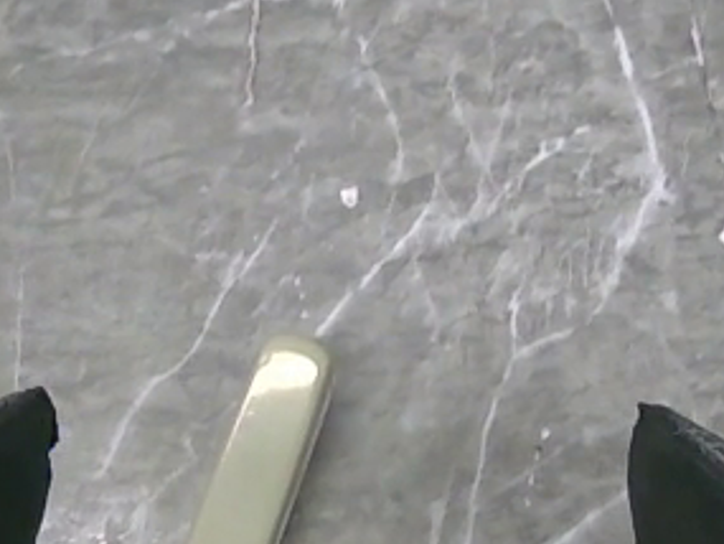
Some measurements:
### Is the gap between the camera and the spot at [679, 235] smaller than 98 centimeters? Reply YES or NO.
YES

### Pick the nearer of the spot at [372, 151] and the spot at [67, 463].
spot at [67, 463]

### I'd like the distance from the camera to the spot at [298, 275]. Report lengths in cm. Leave out the unit.
42.9

### Can you estimate how far the spot at [689, 372] is from the spot at [298, 275], in cm? Leave out the unit.
17.3

### What depth would a depth sensor at the camera report for the spot at [689, 372], in cm? Leave out the unit.
42.3

### Estimate the real-world distance between the spot at [679, 235] and the spot at [372, 151]. Report lengths in cm. Leave out the unit.
14.6

### What's the depth of the spot at [362, 100] in this frame, in cm? Leave out the unit.
47.3

